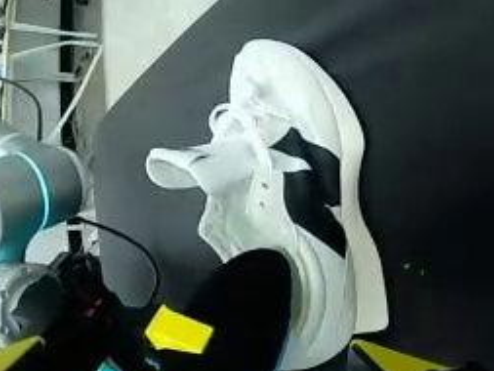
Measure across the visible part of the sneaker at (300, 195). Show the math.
Actual size ≈ 14.5 cm
Endpoints: (217, 254), (361, 153)
Size in the image = √((361 - 217)² + (254 - 153)²) = 176 px
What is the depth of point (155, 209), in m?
0.64
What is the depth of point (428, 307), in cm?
27.3
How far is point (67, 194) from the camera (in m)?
0.45
